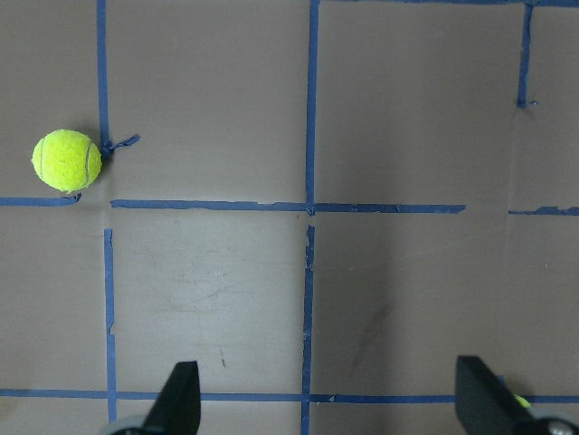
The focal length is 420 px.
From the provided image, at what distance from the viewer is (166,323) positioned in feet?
1.679

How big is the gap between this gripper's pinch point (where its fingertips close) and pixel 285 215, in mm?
343

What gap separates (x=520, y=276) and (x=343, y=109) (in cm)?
29.6

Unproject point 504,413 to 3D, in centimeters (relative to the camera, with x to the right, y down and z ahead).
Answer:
(5.7, 5.3, 11.2)

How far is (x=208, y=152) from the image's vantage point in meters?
0.488

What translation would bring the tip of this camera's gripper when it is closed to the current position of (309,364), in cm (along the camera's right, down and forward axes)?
(0.8, 12.5, 35.9)

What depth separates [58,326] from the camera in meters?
0.511

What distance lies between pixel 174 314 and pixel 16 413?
0.242 metres

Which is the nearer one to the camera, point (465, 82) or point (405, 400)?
point (465, 82)

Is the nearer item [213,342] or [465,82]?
[465,82]

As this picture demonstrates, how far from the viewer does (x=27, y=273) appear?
50.3 cm

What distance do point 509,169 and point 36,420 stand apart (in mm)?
660

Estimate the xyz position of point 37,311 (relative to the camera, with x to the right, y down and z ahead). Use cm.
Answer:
(-31.2, 11.5, 50.8)

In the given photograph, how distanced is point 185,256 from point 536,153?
43.4 centimetres

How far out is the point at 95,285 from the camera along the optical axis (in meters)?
0.505

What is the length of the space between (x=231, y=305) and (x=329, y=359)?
0.139m

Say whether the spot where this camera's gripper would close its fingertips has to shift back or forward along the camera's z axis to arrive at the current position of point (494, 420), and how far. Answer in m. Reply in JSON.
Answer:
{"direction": "back", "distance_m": 0.042}

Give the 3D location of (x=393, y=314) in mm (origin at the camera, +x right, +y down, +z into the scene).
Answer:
(122, 120, 513)

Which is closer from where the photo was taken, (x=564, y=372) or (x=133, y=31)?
(x=133, y=31)

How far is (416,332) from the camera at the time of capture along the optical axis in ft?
1.693

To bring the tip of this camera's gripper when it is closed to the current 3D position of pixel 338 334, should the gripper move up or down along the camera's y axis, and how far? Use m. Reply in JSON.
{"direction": "down", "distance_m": 0.087}

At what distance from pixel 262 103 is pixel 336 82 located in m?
0.089

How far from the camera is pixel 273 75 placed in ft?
1.570

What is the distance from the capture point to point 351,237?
50.2 cm

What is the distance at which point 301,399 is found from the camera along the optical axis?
52.4 centimetres
